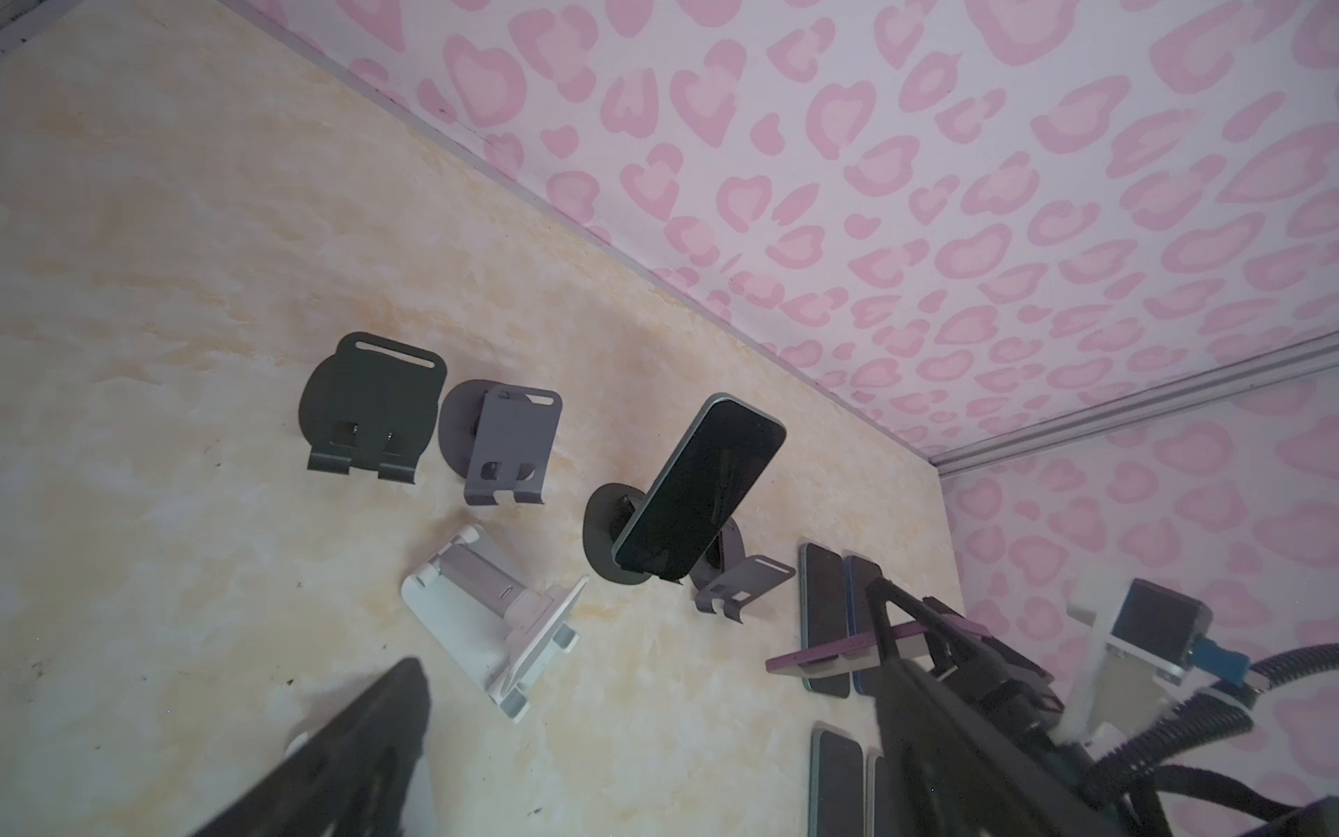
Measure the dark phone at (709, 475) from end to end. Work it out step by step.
True span ≈ 14.4 cm
Endpoints: (646, 572), (753, 408)
Apparent span = √((753 - 646)² + (572 - 408)²) = 196 px
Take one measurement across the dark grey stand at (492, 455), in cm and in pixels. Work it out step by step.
True span ≈ 8.4 cm
Endpoints: (484, 504), (505, 384)
Apparent span = √((505 - 484)² + (504 - 384)²) = 122 px
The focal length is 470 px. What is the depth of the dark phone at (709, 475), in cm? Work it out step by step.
Distance from the camera = focal length · true span / apparent span = 470 · 14.4 / 196 = 34.5 cm
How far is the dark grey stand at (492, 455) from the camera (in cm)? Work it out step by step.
Distance from the camera = focal length · true span / apparent span = 470 · 8.4 / 122 = 32.4 cm
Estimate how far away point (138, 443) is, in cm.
25.7
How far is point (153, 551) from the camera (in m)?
0.247
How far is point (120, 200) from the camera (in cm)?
28.8
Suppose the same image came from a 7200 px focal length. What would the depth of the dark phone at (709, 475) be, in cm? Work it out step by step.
Distance from the camera = focal length · true span / apparent span = 7200 · 14.4 / 196 = 529.0 cm
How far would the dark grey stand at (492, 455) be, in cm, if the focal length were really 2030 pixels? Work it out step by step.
Distance from the camera = focal length · true span / apparent span = 2030 · 8.4 / 122 = 139.8 cm
